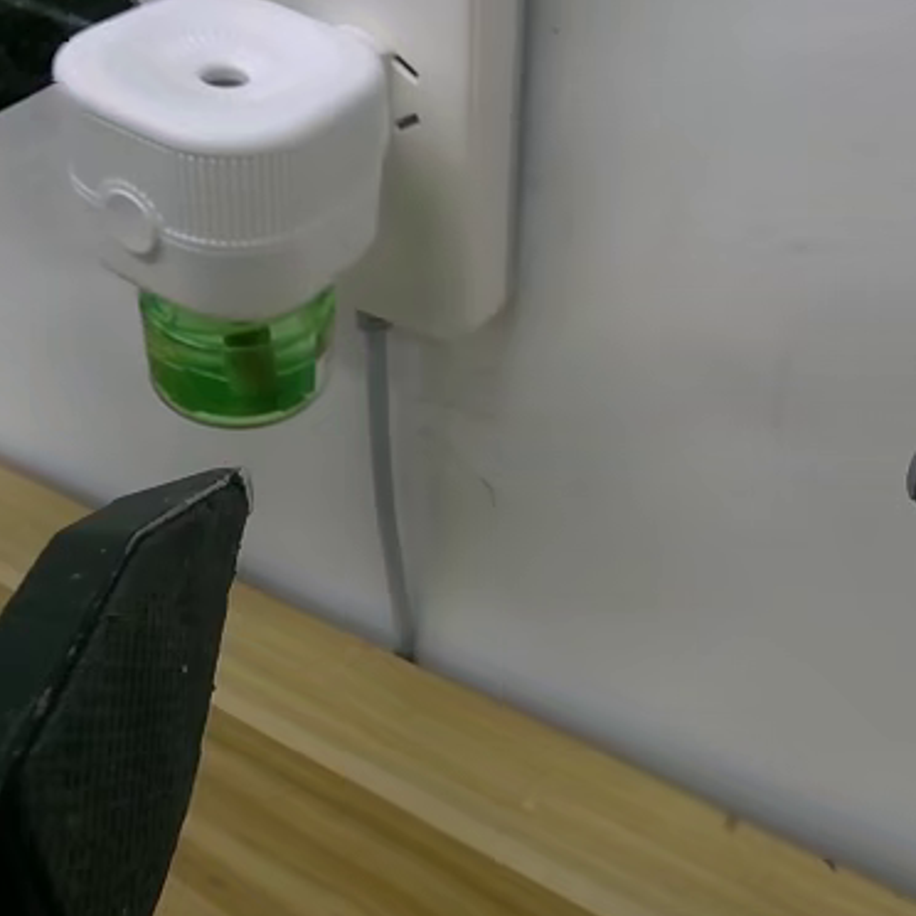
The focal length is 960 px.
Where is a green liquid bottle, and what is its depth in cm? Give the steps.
Pixel: (225, 373)
Edge pixels: (149, 360), (329, 357)
Size in the image = sqrt((329 - 149)^2 + (360 - 357)^2) = 180 px
Real size: about 3.6 cm
Distance from the camera = focal length * real size / size in the image = 960 * 3.6 / 180 = 19.2 cm
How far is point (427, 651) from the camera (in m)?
0.401
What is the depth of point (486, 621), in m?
0.375
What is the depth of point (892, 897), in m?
0.317
